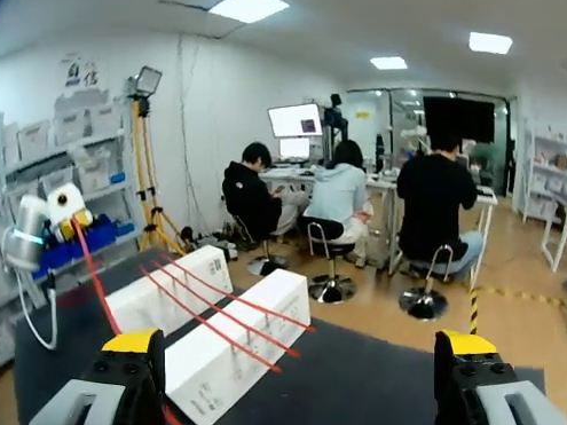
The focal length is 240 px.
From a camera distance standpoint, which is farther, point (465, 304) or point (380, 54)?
point (380, 54)

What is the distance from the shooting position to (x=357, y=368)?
30.4cm

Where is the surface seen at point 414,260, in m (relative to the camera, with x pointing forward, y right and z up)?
(1.226, 0.749, -0.269)

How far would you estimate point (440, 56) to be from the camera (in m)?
2.73

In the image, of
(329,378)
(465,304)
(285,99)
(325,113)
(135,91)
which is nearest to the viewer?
(329,378)

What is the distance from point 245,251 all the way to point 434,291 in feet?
6.09

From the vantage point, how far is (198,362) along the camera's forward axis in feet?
0.75

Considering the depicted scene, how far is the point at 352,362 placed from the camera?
1.042 ft

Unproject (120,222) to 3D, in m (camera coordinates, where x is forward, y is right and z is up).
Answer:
(1.830, -1.478, -0.065)

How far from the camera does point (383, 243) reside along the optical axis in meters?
1.92

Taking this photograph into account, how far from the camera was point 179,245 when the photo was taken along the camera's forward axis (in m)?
2.48

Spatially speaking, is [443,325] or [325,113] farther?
[325,113]

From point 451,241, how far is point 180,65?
10.198 ft

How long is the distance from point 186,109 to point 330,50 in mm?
2588

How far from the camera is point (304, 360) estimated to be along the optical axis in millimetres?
337

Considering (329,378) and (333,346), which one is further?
(333,346)

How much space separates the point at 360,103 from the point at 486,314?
5416 mm

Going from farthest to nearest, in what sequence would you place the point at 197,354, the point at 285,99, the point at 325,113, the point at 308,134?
the point at 285,99
the point at 325,113
the point at 308,134
the point at 197,354

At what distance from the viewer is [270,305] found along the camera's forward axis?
1.066ft

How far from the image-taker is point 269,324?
0.32 meters

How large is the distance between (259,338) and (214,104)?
306.8 cm

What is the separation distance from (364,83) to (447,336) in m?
6.25

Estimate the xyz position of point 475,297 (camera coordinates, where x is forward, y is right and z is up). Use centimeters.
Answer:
(131.2, 145.0, -61.9)
